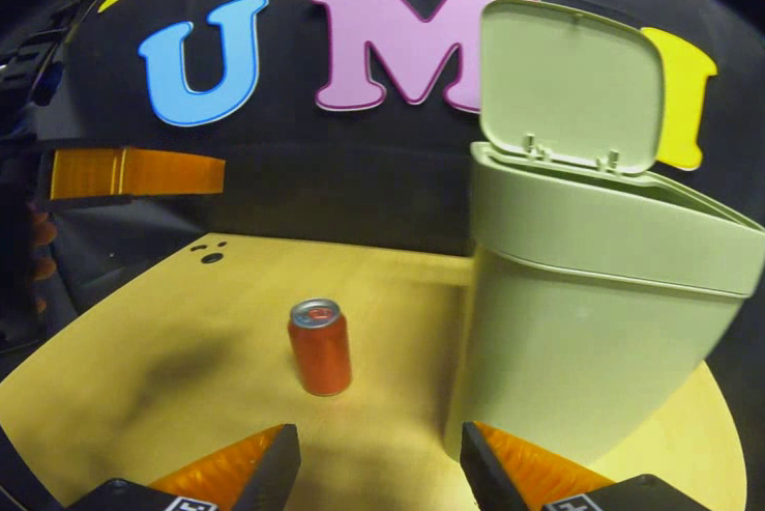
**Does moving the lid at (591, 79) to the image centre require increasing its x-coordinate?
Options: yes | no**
no

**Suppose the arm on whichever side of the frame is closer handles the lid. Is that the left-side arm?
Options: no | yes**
no

